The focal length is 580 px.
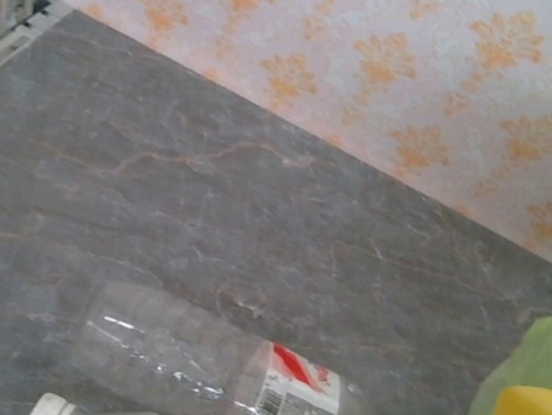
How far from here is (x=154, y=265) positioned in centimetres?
42.0

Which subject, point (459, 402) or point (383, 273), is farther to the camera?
point (383, 273)

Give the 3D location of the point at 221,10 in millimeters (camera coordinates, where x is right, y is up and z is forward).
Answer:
(-52, 186, 539)

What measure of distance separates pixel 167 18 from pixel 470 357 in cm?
41.2

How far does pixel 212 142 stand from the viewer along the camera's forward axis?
1.711 ft

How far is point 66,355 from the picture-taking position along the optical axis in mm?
356

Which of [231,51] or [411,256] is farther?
[231,51]

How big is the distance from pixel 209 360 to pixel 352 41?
0.319 meters

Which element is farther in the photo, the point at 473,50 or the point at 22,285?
the point at 473,50

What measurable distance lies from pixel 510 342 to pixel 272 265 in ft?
0.695

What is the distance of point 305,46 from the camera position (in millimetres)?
535

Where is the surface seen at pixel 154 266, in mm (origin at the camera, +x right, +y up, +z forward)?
(-91, -44, 419)

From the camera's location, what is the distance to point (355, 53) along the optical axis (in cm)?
52.6

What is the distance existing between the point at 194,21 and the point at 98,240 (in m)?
0.255

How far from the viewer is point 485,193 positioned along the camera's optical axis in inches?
22.64

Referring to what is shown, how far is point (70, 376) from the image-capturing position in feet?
1.145

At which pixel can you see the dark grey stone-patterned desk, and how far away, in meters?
(175, 187), 0.473 meters

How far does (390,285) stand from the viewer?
0.496 m
